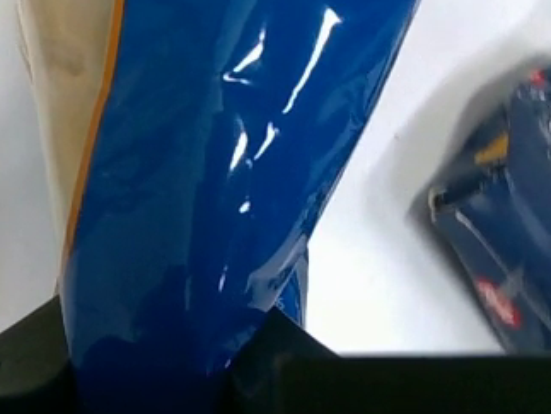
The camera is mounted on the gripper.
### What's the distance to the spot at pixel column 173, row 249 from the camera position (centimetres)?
~7.4 cm.

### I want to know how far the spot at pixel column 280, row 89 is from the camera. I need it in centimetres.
~7.6 cm.

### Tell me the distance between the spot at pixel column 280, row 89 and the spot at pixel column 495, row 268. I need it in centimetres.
~33.6 cm.

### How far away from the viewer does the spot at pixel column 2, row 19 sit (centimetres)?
~28.0 cm.

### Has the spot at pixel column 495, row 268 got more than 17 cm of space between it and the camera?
Yep.

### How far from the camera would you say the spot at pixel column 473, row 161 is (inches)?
~16.0 in.

